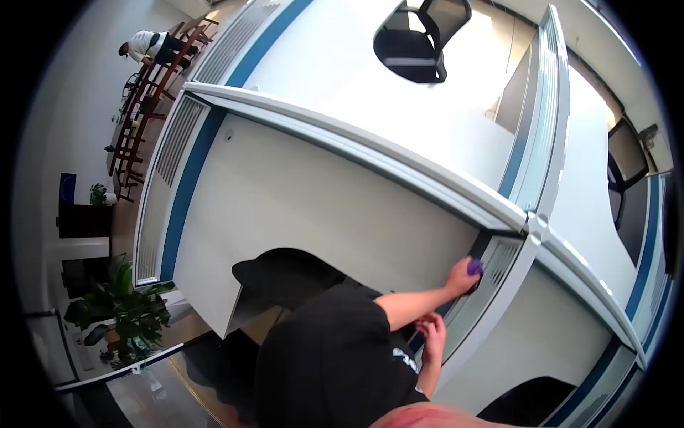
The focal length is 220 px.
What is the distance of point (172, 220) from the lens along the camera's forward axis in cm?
105.4

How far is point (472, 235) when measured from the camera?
71.8 centimetres

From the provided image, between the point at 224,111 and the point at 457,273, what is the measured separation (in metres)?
1.456

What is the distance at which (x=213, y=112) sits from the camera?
3.274 ft

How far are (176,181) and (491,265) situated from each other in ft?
5.171

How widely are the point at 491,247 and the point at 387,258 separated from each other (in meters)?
0.389

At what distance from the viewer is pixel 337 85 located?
1274mm

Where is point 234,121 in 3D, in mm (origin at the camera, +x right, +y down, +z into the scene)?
(-661, -590, 1061)

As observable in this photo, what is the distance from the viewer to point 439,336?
17.56 inches

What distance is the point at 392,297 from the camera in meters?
0.447

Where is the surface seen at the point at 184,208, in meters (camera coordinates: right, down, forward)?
(-1.026, -0.085, 1.099)

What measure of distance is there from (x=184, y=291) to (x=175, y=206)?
2.458ft

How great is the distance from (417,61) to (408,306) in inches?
45.13

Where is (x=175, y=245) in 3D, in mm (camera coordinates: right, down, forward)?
(-1143, 159, 1127)

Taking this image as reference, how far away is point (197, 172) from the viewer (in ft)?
3.558

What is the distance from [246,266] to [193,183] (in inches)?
25.46

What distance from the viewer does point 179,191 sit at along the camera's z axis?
101.7 cm

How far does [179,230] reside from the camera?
1124 millimetres
